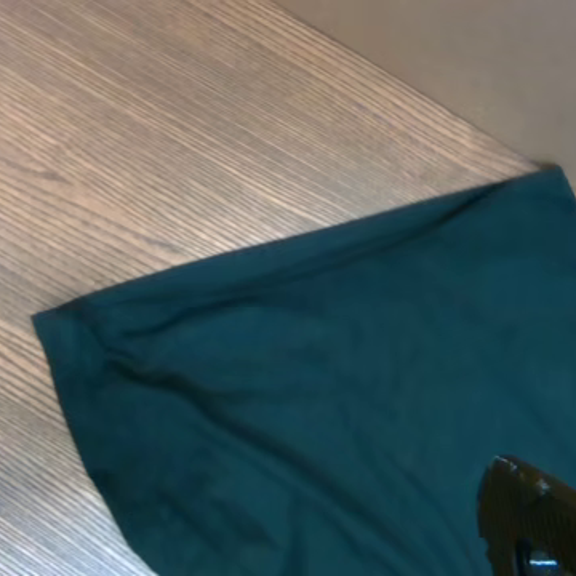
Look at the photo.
From the tips of the fingers, how far is it to the cloth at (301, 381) in centimeters? A rough figure will do. Digits only.
33

